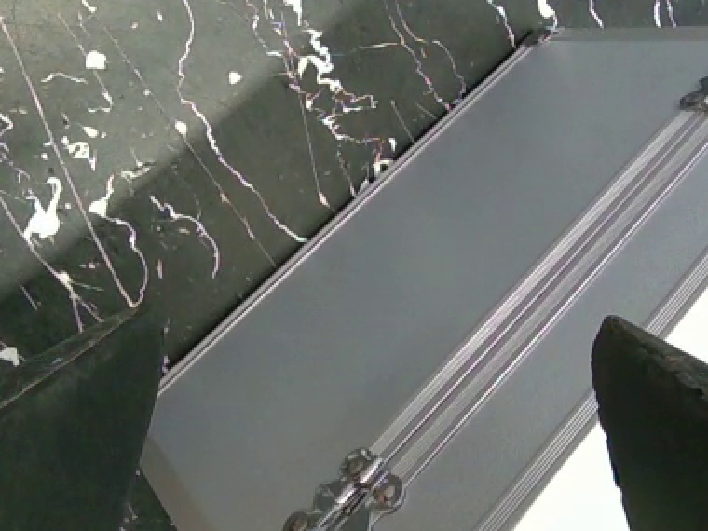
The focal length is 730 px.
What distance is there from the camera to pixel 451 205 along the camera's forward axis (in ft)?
0.851

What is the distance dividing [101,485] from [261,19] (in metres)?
0.191

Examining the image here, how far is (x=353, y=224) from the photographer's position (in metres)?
0.289

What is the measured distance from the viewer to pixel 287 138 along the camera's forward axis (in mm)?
283

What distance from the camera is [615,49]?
0.902ft

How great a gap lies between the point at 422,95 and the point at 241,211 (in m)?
0.094

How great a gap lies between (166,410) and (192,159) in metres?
0.089

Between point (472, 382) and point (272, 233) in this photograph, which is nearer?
point (472, 382)

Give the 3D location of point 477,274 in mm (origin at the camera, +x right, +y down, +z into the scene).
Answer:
(38, 3, 224)

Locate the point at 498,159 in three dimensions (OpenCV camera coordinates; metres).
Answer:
(0.053, -0.039, 0.265)

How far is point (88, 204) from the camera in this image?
251mm

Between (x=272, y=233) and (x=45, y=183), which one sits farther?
(x=272, y=233)

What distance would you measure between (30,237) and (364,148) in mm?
131

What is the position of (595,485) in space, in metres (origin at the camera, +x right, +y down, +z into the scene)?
(0.056, 0.051, 0.170)

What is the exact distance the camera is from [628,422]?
0.410 ft

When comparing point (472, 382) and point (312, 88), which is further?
point (312, 88)

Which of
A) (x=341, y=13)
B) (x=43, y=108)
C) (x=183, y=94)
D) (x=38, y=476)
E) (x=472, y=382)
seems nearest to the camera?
(x=38, y=476)

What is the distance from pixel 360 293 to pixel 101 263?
91 millimetres

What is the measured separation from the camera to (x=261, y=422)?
22.2 cm

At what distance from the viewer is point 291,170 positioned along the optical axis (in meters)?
0.288

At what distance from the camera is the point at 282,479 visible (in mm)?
200

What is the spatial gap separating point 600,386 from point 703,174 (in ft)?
0.309

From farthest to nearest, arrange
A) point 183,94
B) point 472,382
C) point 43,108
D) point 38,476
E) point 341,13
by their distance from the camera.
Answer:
point 341,13
point 183,94
point 43,108
point 472,382
point 38,476
